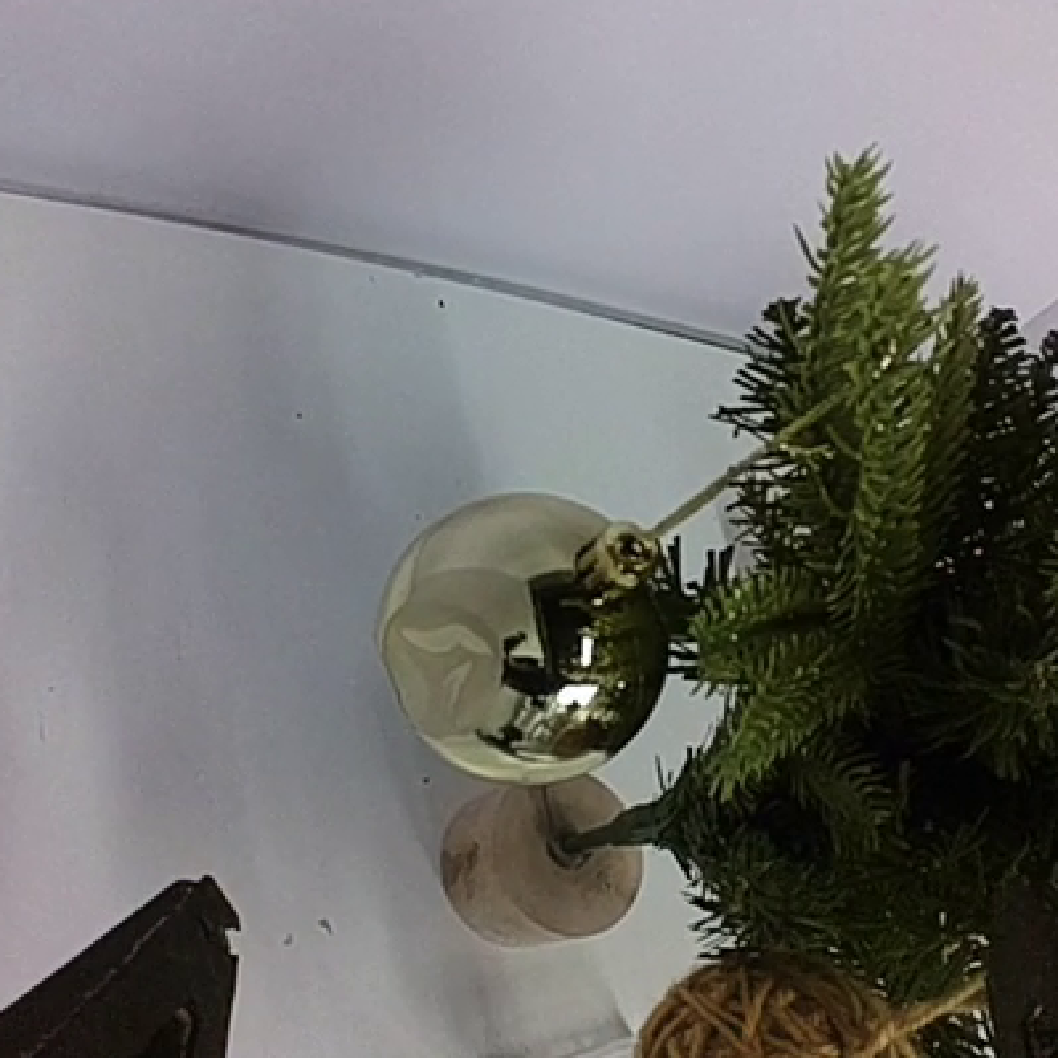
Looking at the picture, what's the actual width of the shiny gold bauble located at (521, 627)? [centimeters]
about 5.3 centimeters
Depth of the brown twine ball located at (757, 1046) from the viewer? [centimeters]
about 13.5 centimeters
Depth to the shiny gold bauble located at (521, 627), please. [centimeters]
about 15.5 centimeters
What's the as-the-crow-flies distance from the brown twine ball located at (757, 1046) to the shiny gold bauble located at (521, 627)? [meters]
about 0.086 meters
